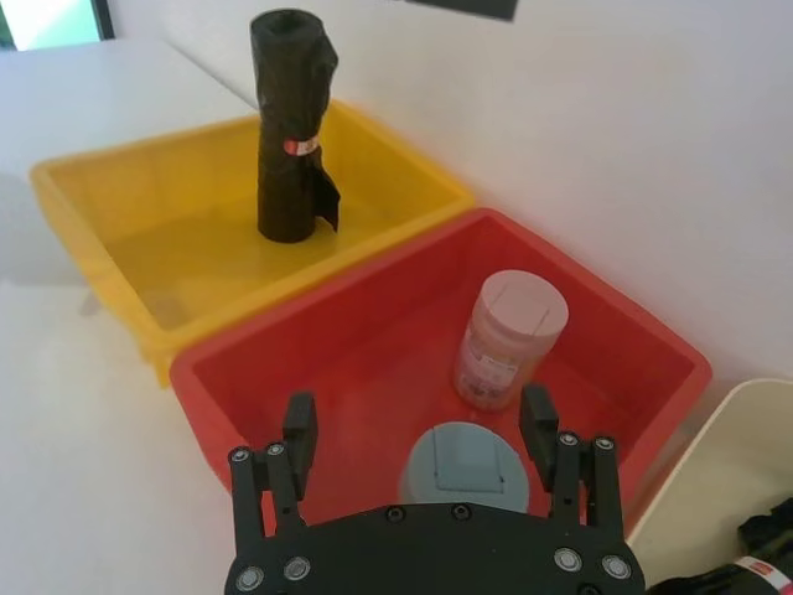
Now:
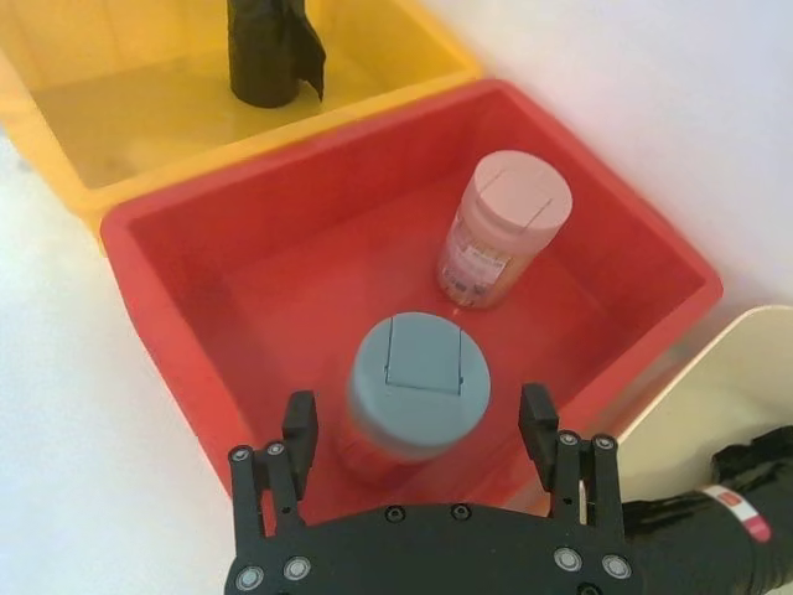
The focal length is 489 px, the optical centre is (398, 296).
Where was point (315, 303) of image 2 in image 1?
[349, 415]
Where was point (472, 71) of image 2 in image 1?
[464, 201]
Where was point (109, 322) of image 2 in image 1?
[165, 450]
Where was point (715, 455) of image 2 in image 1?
[740, 527]
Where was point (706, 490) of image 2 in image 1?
[738, 561]
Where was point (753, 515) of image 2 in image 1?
[787, 582]
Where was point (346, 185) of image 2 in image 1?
[369, 308]
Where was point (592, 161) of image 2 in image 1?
[579, 269]
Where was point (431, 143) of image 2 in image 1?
[438, 264]
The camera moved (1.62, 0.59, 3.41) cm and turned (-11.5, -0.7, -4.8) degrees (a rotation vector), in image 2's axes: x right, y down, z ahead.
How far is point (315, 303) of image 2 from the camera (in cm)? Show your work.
Same point in image 1: (349, 415)
Lens distortion: small
Without the rotation = (349, 415) rotated by (11.5, 0.7, 4.8) degrees = (351, 311)
Parallax in x = 351 - 315 = 36 px
Pixels from centre = 351 - 398 = -47 px
Depth = (focal length × move right - pixels from centre × move ahead) / parallax = (489 × 1.62 - (-47) × 3.41) / 36 = (792.18 - (-160.27)) / 36 = 952.45 / 36 = 26.5 cm
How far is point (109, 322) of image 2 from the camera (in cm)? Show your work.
Same point in image 1: (165, 450)
Lens distortion: small
Without the rotation = (165, 450) rotated by (11.5, 0.7, 4.8) degrees = (173, 328)
Parallax in x = 173 - 109 = 64 px
Pixels from centre = 173 - 398 = -225 px
Depth = (focal length × move right - pixels from centre × move ahead) / parallax = (489 × 1.62 - (-225) × 3.41) / 64 = (792.18 - (-767.25)) / 64 = 1559.43 / 64 = 24.4 cm
